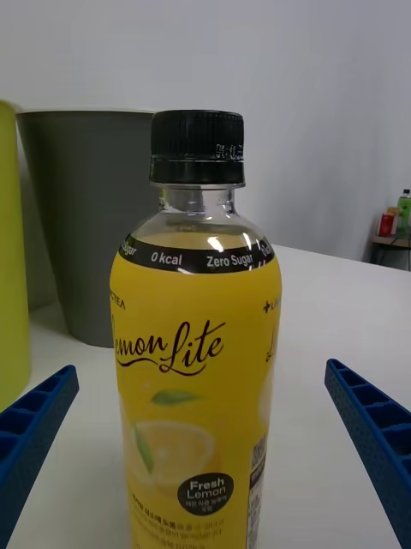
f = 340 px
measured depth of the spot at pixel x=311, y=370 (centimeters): 32.9
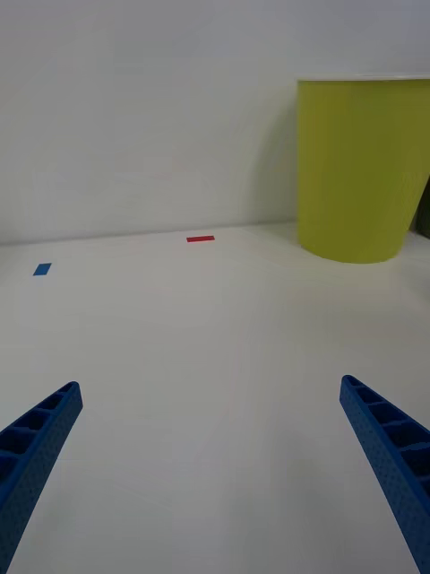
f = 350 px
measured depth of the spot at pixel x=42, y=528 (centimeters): 19.9
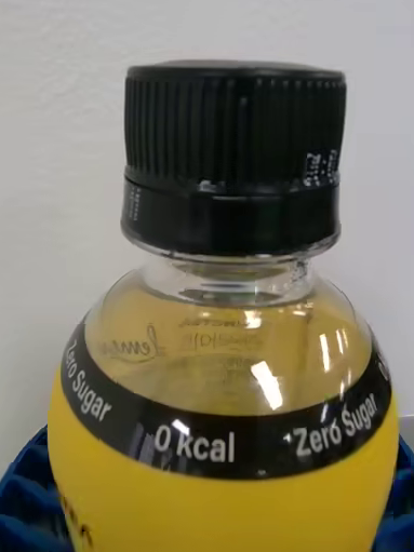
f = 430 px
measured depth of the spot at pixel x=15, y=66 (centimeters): 23.1
